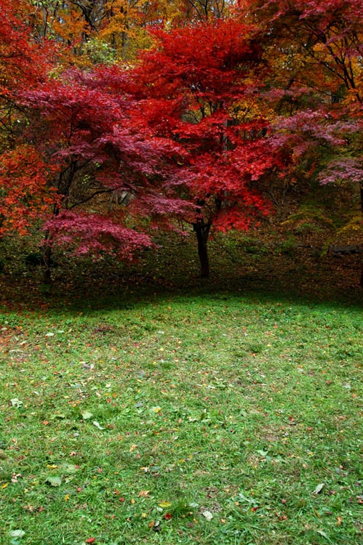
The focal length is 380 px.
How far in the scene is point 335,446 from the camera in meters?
3.46

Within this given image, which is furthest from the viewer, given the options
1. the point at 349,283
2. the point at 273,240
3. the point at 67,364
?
the point at 273,240

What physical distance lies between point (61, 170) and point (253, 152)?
4186 millimetres

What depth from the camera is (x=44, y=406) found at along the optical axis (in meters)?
4.00

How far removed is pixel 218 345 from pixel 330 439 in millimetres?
2727

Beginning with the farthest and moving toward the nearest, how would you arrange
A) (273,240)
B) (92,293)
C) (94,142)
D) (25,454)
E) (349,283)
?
(273,240) → (349,283) → (92,293) → (94,142) → (25,454)

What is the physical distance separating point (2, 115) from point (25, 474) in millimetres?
8187

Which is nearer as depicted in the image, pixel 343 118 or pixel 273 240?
pixel 343 118

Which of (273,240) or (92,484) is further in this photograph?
(273,240)

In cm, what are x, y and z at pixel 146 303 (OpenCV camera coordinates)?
(-78, 69, 850)

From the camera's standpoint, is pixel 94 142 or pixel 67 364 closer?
pixel 67 364

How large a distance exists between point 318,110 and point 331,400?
6.49m

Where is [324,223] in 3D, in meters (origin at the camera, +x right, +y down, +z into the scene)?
(3.53, -1.22, 9.43)

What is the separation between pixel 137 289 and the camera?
9773mm

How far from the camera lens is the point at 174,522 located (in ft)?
8.36

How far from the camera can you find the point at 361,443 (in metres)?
3.52

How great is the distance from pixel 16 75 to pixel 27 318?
4.67 meters

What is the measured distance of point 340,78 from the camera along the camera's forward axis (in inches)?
350

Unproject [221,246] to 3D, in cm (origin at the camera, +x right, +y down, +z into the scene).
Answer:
(149, -96, 1417)

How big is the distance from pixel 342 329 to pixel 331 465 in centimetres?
430

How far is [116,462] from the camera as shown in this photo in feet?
10.3

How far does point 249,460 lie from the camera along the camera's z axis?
3.23 metres

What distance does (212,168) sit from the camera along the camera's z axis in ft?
27.2
